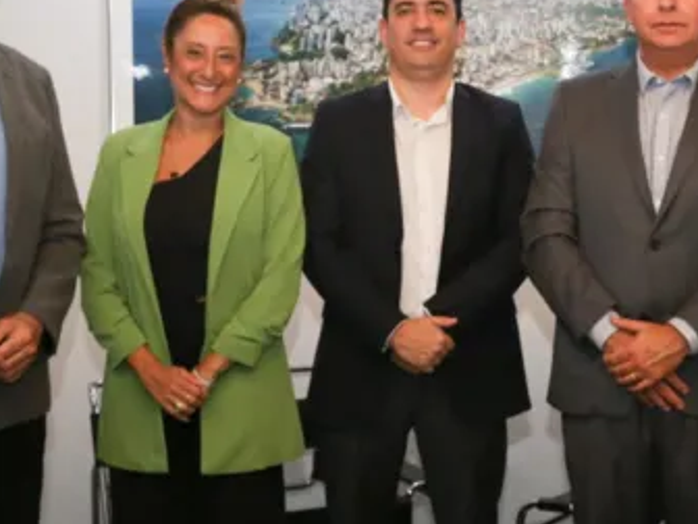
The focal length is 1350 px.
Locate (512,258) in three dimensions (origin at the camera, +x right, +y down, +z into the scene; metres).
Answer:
(0.35, -0.01, 2.89)

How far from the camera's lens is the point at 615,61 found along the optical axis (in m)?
4.20

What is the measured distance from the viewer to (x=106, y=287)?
9.37ft

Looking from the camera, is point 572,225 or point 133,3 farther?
point 133,3

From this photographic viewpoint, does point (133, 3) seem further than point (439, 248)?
Yes

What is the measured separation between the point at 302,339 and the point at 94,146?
2.95 ft

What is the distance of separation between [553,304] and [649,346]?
23cm

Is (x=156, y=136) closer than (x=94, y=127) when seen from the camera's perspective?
Yes

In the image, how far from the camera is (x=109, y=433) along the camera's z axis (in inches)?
112

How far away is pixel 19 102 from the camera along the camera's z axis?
273cm

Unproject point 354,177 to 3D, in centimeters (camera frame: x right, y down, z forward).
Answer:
(1, -18, 295)

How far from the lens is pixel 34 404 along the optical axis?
2715 millimetres

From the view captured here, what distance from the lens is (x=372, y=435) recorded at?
290 cm

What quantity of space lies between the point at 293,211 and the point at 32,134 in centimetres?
55

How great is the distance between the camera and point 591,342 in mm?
2688

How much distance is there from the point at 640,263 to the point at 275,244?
0.76 m

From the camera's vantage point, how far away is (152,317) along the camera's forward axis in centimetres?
279

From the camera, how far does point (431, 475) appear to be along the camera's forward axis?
2.93m

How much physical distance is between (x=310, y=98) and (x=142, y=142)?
4.84ft

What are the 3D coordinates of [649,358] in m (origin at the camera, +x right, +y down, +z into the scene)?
(0.58, 0.19, 2.57)

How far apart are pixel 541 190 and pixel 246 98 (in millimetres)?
1691
